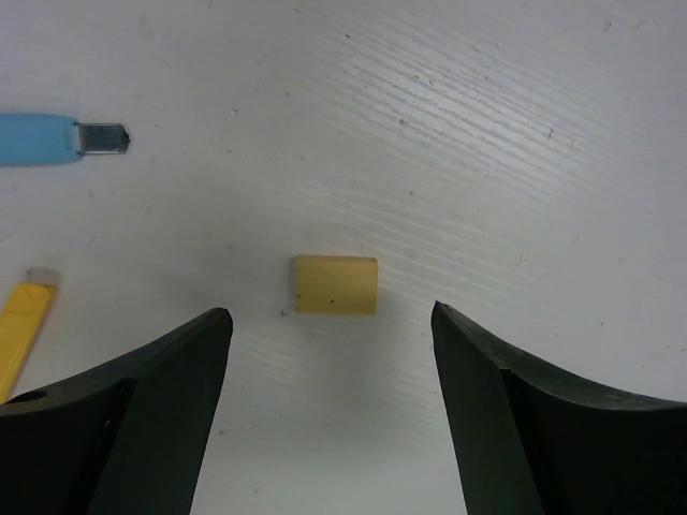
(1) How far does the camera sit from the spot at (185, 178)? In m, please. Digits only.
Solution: 0.166
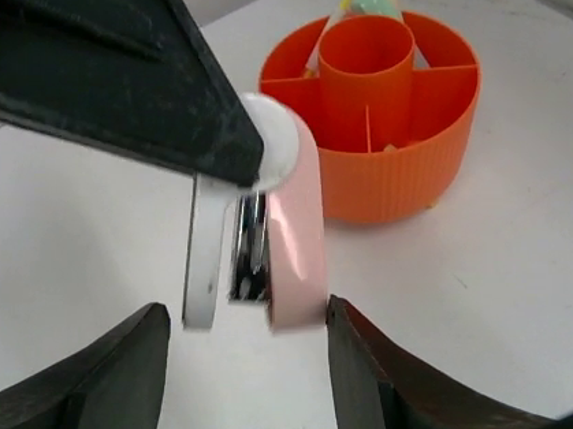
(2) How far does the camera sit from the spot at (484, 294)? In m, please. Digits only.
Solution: 0.367
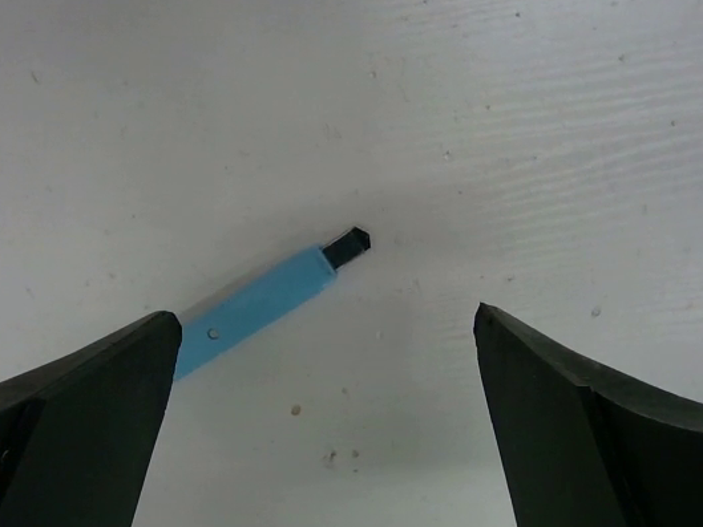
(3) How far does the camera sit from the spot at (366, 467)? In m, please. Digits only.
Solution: 0.235
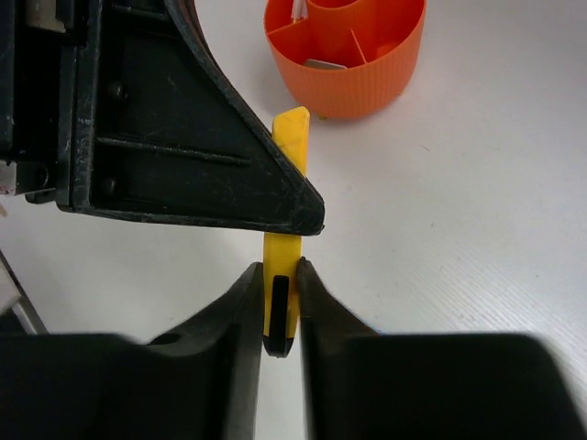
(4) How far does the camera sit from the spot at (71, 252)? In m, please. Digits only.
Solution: 0.419
